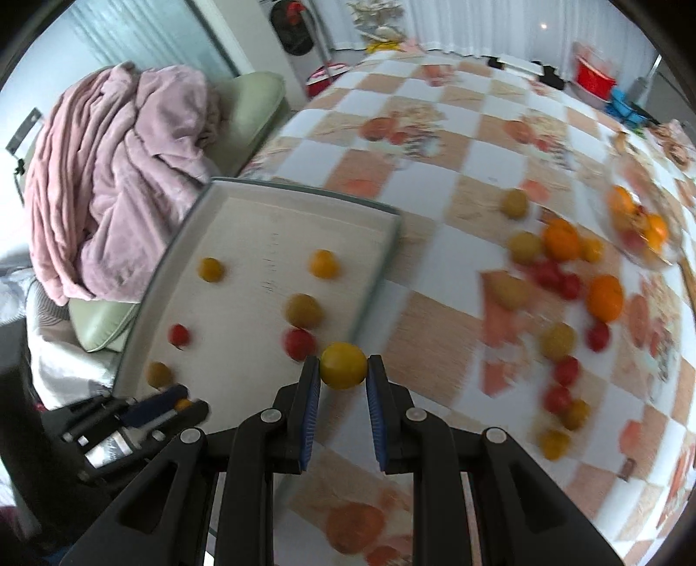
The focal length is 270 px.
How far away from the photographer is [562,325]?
0.138 meters

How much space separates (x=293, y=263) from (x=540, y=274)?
7.90 inches

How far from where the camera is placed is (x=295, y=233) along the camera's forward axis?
234 millimetres

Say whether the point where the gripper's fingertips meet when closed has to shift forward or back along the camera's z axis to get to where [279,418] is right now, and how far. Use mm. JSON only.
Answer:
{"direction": "back", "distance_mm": 55}

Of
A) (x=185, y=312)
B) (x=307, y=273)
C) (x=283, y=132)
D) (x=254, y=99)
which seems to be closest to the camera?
(x=307, y=273)

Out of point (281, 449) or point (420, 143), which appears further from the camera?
point (420, 143)

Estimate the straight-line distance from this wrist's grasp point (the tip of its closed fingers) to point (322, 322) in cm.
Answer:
7.5

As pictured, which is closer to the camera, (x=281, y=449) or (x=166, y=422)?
(x=281, y=449)

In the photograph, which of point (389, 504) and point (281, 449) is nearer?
point (281, 449)

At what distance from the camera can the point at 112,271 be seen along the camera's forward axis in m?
0.425

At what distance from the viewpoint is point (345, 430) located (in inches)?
6.84

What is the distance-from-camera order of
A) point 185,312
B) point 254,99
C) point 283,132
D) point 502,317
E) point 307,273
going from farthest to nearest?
point 254,99 → point 283,132 → point 185,312 → point 307,273 → point 502,317

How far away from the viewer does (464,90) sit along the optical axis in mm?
268

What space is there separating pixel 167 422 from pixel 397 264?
203 millimetres

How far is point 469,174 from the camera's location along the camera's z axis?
8.59 inches

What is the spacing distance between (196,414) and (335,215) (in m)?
0.193

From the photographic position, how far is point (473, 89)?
0.266 metres

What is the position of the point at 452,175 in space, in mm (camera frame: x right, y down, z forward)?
(106, -117, 223)

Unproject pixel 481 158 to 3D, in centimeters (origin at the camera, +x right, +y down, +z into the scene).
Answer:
(14.5, -14.3, 22.1)

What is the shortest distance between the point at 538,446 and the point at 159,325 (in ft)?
1.202

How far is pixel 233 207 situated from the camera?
0.268 m

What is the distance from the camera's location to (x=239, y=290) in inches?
8.98

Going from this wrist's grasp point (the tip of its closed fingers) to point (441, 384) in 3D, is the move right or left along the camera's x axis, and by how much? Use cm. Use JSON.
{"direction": "right", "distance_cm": 6.8}

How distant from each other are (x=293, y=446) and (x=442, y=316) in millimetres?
148

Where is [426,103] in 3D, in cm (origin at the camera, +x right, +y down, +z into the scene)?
(11.2, -25.4, 27.1)

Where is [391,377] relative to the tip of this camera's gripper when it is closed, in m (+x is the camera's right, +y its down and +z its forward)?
(0.034, 0.019, 0.050)

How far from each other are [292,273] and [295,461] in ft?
0.567
